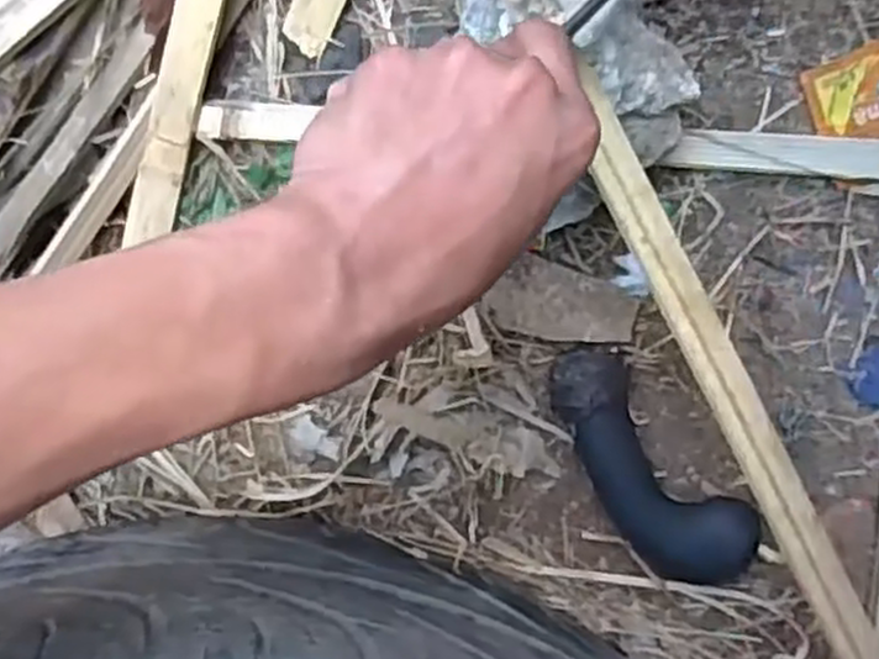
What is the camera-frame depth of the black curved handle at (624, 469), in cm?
46.2
